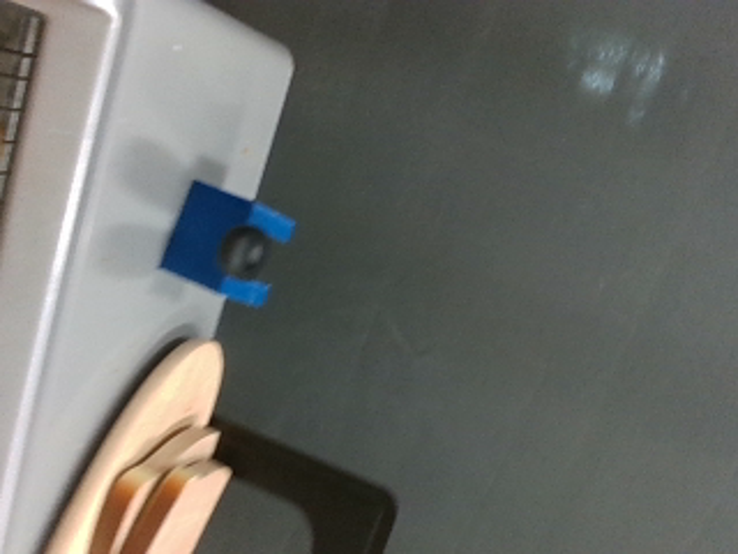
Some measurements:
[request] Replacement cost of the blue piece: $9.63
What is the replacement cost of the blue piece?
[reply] The replacement cost of the blue piece is $9.63.
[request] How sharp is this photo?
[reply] Somewhat soft and blurry
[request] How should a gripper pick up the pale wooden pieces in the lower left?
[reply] Grip gently by the exposed edges
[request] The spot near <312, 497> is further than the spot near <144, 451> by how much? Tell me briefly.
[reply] By about 0.074 m.
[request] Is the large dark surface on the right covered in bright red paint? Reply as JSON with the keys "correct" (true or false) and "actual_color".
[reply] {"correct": false, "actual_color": "dark grey"}
